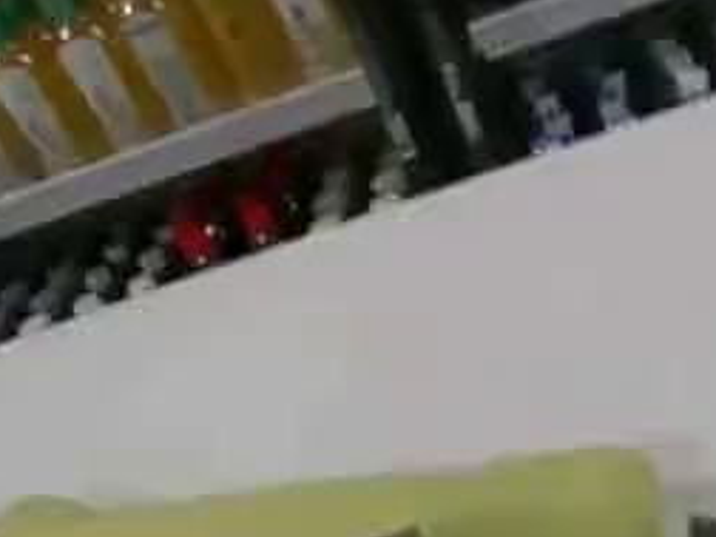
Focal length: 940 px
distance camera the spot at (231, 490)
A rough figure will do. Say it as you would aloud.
thirty-three centimetres

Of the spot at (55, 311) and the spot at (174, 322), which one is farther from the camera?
the spot at (55, 311)

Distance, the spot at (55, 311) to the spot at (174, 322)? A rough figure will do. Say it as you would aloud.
seventy-five centimetres

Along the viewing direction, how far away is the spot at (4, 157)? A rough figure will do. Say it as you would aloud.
one hundred six centimetres

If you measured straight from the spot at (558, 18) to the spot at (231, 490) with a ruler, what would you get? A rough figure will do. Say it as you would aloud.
seventy centimetres

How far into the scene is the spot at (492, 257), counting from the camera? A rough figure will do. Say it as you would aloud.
thirty-nine centimetres

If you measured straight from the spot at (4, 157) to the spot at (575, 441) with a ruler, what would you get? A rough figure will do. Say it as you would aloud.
ninety centimetres

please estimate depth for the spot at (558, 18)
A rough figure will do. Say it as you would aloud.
ninety-one centimetres

